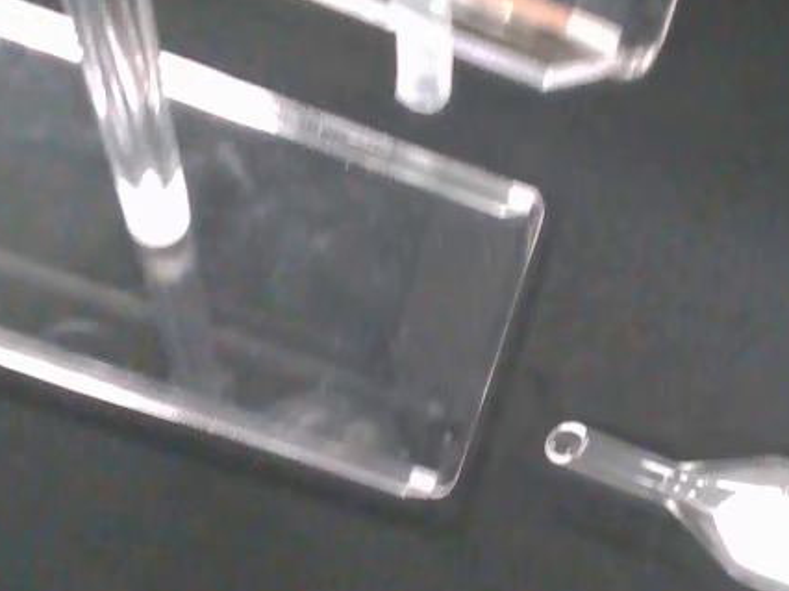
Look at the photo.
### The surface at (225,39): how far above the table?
approximately 0.0 centimetres

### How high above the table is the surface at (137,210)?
approximately 1.7 centimetres

